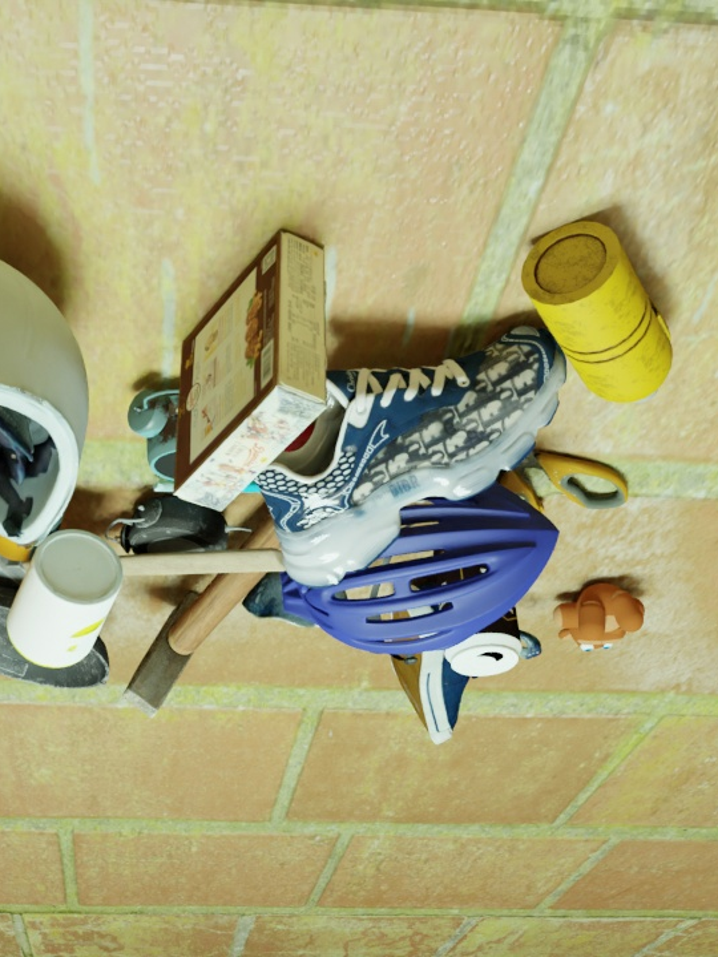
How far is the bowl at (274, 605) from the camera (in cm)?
119.3
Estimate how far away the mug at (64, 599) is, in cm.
108.4
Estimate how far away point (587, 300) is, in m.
0.84
